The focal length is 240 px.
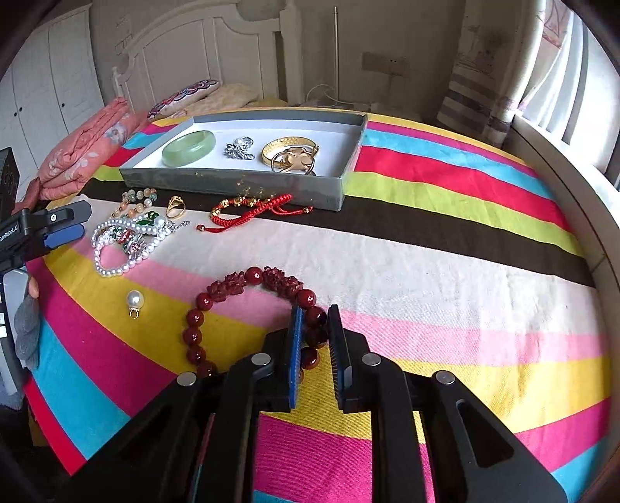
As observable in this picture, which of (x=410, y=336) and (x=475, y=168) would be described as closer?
(x=410, y=336)

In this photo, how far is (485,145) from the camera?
0.997 feet

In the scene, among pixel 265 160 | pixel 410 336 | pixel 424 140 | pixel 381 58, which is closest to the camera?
pixel 410 336

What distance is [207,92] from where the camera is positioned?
2.649 ft

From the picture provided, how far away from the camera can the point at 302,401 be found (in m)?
0.102

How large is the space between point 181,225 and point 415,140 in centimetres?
31.0

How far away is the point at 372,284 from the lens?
144 millimetres

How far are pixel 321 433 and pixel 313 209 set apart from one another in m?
0.158

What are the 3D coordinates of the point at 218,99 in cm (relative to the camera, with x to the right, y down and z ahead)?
(-40.0, -66.9, 80.4)

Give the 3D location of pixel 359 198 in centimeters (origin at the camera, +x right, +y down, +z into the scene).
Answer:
(4.1, -5.0, 19.9)

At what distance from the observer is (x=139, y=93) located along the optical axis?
1.053 metres

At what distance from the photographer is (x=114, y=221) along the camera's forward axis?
0.176 m

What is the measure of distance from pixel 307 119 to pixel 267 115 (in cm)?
6.2

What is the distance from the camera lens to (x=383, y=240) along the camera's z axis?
168mm

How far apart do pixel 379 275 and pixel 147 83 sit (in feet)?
6.011

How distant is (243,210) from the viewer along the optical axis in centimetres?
19.4

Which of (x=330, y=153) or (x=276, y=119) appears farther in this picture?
(x=276, y=119)

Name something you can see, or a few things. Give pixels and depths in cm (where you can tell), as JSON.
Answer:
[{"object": "gold ring", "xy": [176, 206]}, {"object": "silver brooch", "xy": [239, 149], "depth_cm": 25.3}, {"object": "loose pearl pendant", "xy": [135, 301], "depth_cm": 12.9}, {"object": "green jade bangle", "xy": [189, 148]}, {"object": "grey box", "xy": [233, 182], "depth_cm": 19.0}, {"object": "red cord bracelet", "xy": [248, 209]}]
